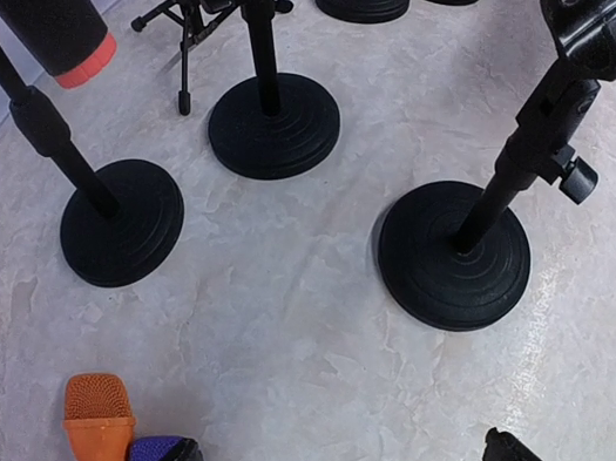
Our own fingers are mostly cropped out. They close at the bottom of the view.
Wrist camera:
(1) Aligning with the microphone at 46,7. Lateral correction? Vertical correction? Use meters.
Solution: 0.111 m left, then 0.122 m up.
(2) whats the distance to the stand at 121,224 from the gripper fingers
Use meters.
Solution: 0.262 m.
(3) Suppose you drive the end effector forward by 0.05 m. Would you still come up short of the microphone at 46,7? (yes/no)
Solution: Yes.
